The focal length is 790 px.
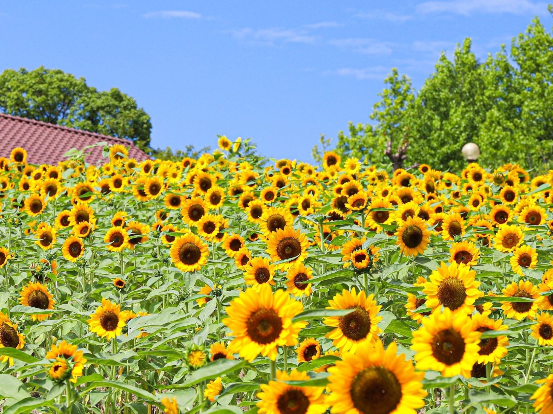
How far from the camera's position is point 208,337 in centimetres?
372

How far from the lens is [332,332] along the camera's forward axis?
120 inches

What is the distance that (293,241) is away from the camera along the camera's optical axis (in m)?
4.13

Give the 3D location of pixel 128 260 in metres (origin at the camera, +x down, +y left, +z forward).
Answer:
(0.38, 1.07, 5.76)

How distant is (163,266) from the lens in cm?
536

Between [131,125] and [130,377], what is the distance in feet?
181

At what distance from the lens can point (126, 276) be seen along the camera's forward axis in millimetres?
5218

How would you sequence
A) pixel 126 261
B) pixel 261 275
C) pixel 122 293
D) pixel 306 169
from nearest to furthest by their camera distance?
1. pixel 261 275
2. pixel 122 293
3. pixel 126 261
4. pixel 306 169

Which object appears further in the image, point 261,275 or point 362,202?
point 362,202

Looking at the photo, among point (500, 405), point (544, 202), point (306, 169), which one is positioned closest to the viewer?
point (500, 405)

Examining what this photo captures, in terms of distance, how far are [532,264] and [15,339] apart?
283 cm

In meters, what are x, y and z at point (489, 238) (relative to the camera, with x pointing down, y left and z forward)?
(0.23, -1.54, 5.81)

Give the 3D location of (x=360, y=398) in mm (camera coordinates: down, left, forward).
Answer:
(488, -214, 2051)

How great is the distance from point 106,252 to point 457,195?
3.62 meters

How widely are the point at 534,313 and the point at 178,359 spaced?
1598 millimetres

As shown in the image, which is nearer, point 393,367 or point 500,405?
point 393,367

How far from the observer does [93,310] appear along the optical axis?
4.29 m

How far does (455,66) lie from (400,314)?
56.0m

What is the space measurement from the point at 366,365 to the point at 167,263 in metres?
3.61

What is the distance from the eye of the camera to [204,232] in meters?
5.19

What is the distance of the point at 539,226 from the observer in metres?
5.51

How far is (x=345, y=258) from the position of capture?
4.22m
